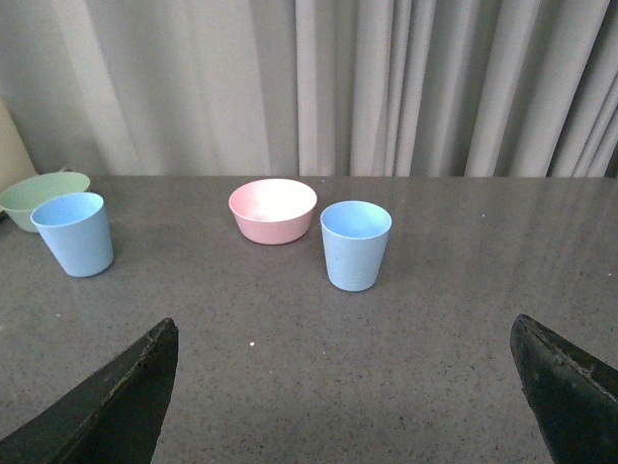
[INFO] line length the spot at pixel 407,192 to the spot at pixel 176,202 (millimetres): 379
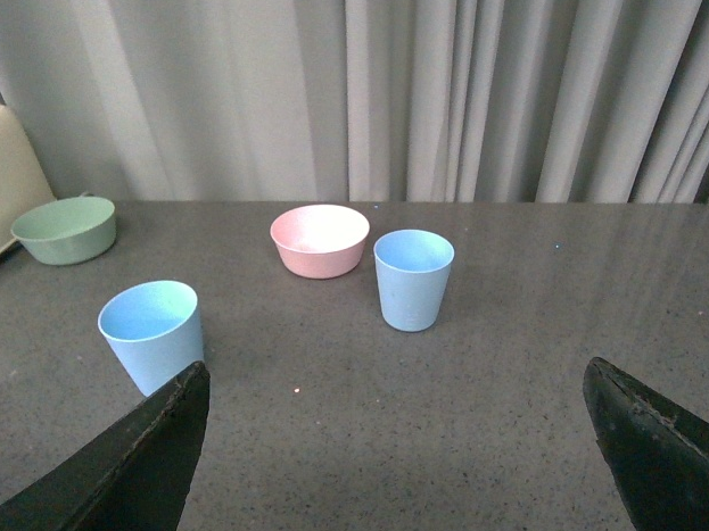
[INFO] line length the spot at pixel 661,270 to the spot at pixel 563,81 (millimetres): 283
